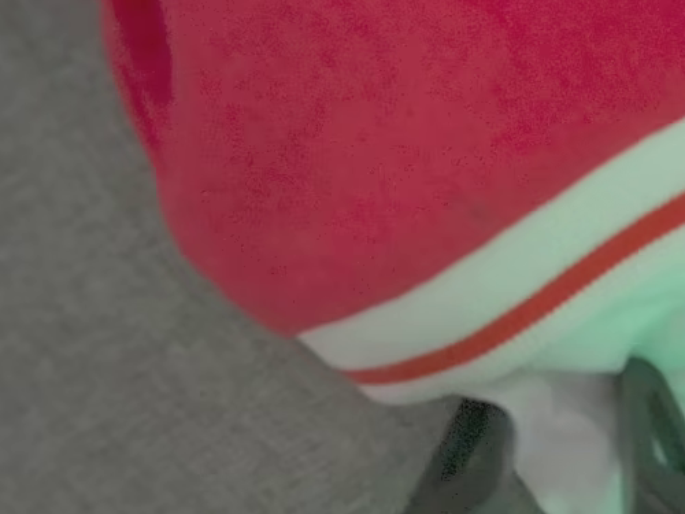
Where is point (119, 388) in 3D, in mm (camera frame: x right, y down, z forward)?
(-28, 17, 100)

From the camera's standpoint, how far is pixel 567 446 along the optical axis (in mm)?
82

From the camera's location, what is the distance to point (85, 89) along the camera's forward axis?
8.8 cm

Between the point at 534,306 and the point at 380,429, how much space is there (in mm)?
31

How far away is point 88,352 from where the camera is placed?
0.099m

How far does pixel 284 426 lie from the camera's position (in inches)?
3.75

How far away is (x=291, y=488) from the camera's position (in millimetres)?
98

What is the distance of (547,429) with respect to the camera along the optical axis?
0.271ft

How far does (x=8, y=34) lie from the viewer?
0.089 metres

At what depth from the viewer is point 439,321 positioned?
0.075m

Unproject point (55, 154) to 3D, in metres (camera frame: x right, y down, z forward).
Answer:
(-0.032, -0.012, 0.092)

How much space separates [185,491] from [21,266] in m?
0.036

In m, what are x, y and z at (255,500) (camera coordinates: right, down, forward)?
(-0.011, 0.033, 0.100)

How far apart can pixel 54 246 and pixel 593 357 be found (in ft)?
0.220

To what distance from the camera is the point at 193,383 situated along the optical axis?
9.7 cm
